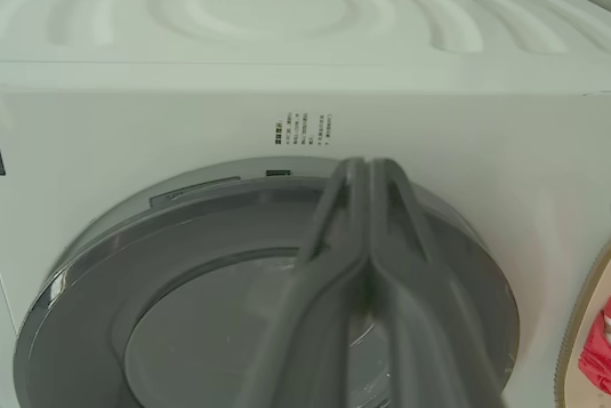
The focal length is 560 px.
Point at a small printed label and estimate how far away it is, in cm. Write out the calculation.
Location: (300, 128)
Edges: (274, 128), (332, 128)
Size in the image = 332 - 274 = 58 px
Real size ≈ 4.8 cm
Depth = focal length * real size / size in the image = 560 * 4.8 / 58 = 46.3 cm
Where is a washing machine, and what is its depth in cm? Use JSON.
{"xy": [82, 126], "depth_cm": 44.9}
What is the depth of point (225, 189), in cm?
44.7
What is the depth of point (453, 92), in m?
0.46
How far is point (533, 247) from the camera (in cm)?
54.1
